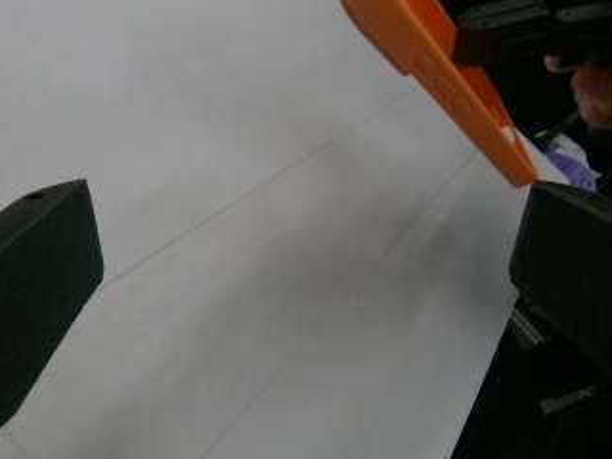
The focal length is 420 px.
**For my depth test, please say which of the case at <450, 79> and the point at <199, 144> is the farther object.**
the point at <199, 144>

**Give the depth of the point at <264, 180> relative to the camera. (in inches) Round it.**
11 inches

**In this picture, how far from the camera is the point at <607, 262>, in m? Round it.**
0.07 meters

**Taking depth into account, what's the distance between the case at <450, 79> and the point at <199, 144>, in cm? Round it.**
17 centimeters

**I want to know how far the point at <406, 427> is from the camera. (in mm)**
246 millimeters

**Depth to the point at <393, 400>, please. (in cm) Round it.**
25 centimeters

